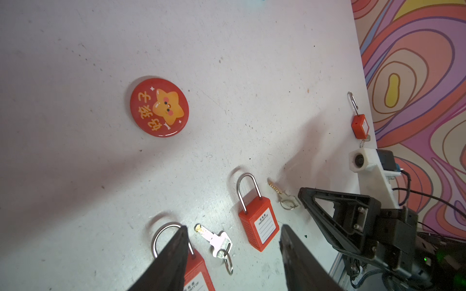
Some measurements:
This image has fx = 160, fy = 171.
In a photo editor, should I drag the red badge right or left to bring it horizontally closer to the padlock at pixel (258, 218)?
right
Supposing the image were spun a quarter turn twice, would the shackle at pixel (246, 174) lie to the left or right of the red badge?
left
